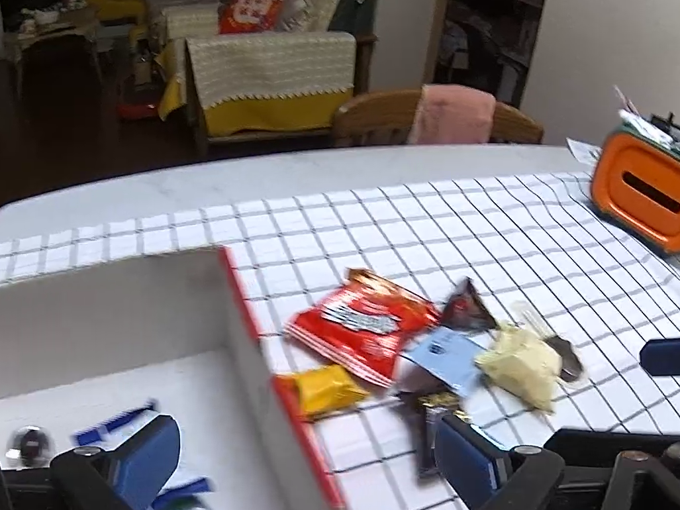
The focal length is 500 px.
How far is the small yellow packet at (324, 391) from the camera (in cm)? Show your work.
Actual span ≈ 3.8 cm
Edges: (317, 368), (332, 415)
Apparent span = √((332 − 317)² + (415 − 368)²) = 49 px
Distance = focal length × actual span ÷ apparent span = 500 × 3.8 ÷ 49 = 38.8 cm
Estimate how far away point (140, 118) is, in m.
2.436
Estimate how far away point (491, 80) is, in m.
3.136
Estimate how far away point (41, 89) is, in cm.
291.5
